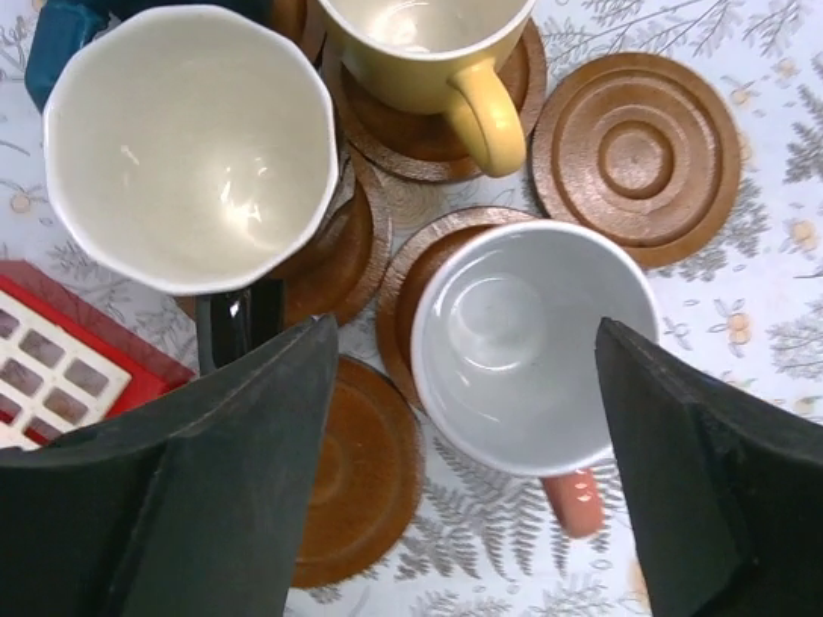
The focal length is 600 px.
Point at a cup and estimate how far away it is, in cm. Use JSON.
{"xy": [512, 307], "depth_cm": 29.3}
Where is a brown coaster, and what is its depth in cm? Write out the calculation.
Position in the image: (637, 139)
Edge pixels: (548, 104), (733, 203)
Apparent size = √((733 − 548)² + (203 − 104)²) = 210 px
Physical size ≈ 10.7 cm
Depth = focal length × physical size ÷ apparent size = 600 × 10.7 ÷ 210 = 30.6 cm
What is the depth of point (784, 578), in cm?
6.3
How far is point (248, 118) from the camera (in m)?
0.227
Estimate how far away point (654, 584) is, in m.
0.100
